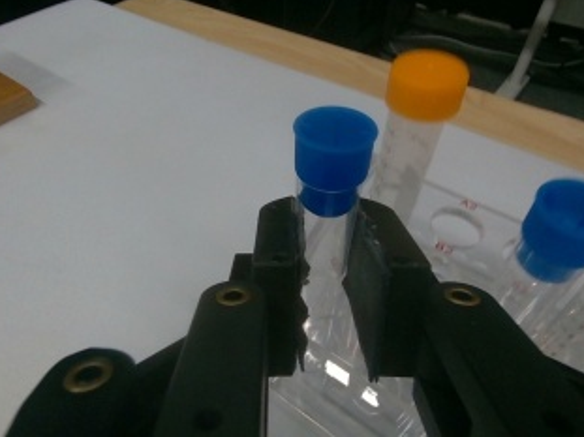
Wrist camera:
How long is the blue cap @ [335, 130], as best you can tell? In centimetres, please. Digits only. 1.8
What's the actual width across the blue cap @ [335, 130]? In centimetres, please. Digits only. 1.2
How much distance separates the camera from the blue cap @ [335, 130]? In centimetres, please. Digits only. 6.5
